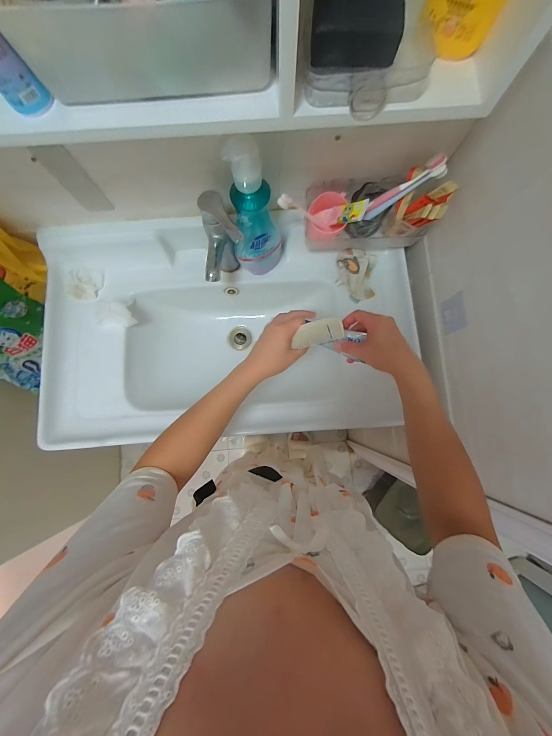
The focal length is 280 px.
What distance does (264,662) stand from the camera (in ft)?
0.596

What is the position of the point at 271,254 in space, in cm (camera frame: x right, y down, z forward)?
(-0.9, -24.6, 60.6)

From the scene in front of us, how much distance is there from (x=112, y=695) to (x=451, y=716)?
0.195m

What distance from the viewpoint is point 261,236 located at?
545mm

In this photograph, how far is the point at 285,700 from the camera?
0.547ft

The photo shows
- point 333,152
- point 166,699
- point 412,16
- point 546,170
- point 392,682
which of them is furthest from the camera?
point 333,152

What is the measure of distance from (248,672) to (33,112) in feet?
1.807

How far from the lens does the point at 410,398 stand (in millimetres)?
391

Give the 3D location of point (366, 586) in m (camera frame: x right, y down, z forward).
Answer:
(0.078, 0.189, 0.242)

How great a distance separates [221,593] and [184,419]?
24.9cm

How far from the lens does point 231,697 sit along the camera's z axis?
0.163m

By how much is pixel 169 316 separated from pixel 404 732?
2.432 ft

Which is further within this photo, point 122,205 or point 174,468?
point 122,205

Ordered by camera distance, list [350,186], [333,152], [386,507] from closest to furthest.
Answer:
1. [333,152]
2. [350,186]
3. [386,507]

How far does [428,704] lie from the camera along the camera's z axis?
172 mm

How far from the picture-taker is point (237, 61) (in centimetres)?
28.4

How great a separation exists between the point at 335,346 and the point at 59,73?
44.7cm

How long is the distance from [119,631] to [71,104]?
50.4 cm

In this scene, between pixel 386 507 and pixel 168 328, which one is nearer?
pixel 168 328

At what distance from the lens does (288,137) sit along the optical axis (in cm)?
47.3

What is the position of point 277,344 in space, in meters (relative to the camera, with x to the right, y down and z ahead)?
(0.002, -0.036, 0.440)

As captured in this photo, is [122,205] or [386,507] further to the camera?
[386,507]

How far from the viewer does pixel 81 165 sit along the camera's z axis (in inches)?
18.64
